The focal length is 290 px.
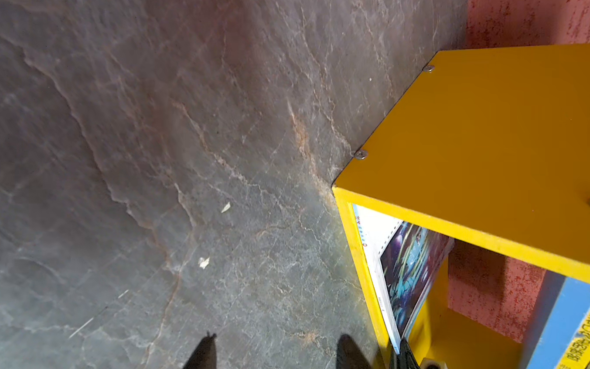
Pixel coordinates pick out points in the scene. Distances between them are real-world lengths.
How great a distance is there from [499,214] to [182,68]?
0.174 meters

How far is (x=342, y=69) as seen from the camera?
20.2 cm

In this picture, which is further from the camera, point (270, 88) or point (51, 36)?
point (270, 88)

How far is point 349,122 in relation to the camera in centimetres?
22.3

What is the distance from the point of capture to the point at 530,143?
19.3 cm

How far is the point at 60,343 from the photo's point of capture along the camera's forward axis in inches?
4.25

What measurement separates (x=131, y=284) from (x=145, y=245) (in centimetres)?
1.7

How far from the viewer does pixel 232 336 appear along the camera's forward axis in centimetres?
18.0

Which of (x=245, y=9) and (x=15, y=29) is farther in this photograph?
(x=245, y=9)

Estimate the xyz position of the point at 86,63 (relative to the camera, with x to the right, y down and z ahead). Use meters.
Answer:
(-0.071, -0.038, 0.095)

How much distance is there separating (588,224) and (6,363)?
248 millimetres

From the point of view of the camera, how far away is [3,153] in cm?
8.4

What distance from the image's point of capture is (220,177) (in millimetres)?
147

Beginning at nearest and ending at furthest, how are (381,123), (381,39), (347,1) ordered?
(347,1), (381,39), (381,123)

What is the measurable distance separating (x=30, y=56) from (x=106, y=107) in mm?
24

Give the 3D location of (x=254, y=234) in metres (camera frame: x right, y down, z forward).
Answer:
(-0.025, 0.028, 0.175)

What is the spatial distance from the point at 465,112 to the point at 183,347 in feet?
0.800

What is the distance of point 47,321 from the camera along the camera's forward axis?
4.07 inches

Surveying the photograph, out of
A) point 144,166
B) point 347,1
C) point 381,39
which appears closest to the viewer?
point 144,166

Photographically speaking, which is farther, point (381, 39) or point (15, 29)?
point (381, 39)

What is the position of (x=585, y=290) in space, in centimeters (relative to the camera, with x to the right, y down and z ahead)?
(13.4, 4.6, 14.6)

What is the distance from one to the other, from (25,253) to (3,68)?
0.181 ft

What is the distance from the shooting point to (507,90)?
0.775 feet
